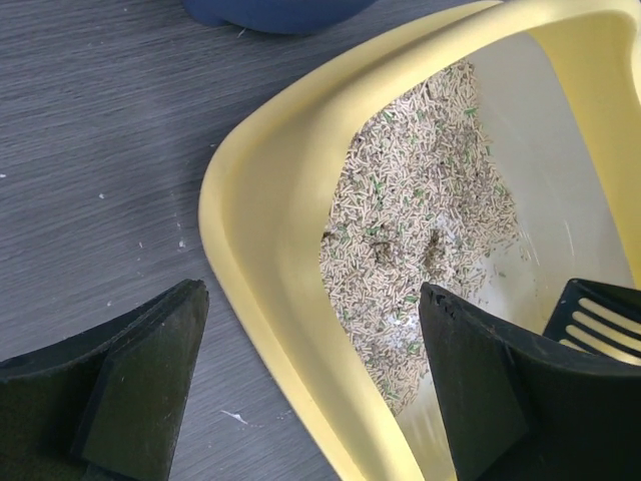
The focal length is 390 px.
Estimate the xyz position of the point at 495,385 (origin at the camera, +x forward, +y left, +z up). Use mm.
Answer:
(86, -38, -32)

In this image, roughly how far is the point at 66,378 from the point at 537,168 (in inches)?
14.23

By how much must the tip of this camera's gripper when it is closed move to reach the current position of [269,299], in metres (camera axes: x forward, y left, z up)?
(0.043, 0.022, -0.009)

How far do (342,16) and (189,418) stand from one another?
0.980 ft

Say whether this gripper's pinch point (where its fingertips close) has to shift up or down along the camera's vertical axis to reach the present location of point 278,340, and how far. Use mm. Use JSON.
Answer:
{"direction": "down", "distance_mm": 36}

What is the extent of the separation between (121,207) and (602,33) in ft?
0.996

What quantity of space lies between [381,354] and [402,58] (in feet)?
0.782

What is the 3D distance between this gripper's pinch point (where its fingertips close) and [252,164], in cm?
7.4

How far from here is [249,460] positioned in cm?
30.6

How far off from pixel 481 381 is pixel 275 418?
9.92 inches

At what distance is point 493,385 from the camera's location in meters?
0.088

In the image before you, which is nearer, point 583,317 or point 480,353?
point 480,353

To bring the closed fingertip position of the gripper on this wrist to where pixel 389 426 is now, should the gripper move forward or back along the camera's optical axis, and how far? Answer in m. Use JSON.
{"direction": "forward", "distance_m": 0.029}

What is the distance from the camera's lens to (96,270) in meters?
0.261

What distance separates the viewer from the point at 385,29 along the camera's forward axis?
317 mm

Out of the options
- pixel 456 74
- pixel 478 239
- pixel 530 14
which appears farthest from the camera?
pixel 478 239

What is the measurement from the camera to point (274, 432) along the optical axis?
31.1cm

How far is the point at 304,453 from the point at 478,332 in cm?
27.6

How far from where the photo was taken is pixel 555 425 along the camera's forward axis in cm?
6.5

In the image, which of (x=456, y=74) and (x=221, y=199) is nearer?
(x=221, y=199)

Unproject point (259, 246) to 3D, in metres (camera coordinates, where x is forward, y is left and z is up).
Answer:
(0.174, 0.027, -0.002)

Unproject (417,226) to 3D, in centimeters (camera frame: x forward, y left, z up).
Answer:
(32.7, -7.9, 1.3)

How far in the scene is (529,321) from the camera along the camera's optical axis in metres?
0.383

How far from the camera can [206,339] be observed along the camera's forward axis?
288mm

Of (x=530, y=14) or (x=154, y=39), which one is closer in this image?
(x=530, y=14)

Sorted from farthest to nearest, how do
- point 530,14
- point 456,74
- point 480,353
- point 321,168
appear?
point 456,74 → point 530,14 → point 321,168 → point 480,353

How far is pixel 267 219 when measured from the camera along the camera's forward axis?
16.3 centimetres
